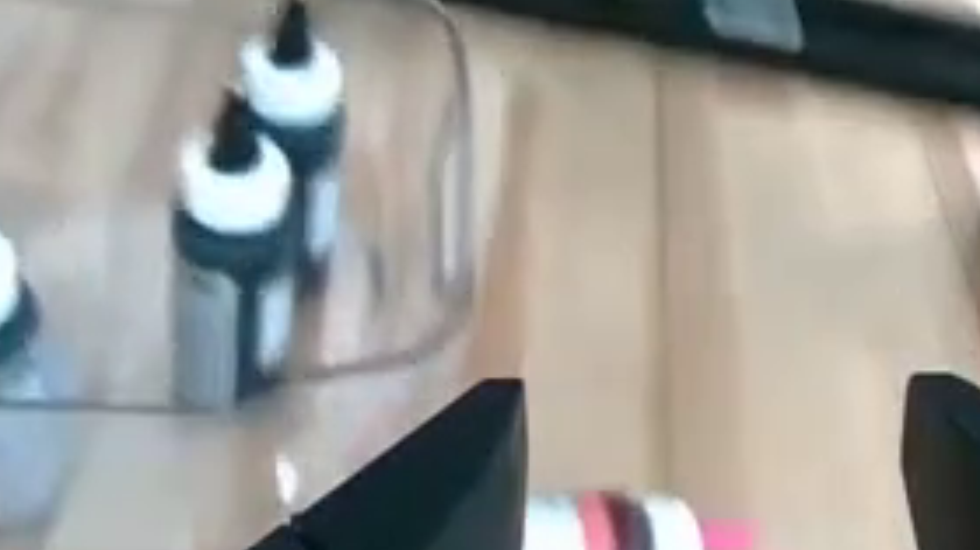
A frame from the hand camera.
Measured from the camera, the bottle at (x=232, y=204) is 12.1 inches away.
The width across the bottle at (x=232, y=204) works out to 1.3 inches.
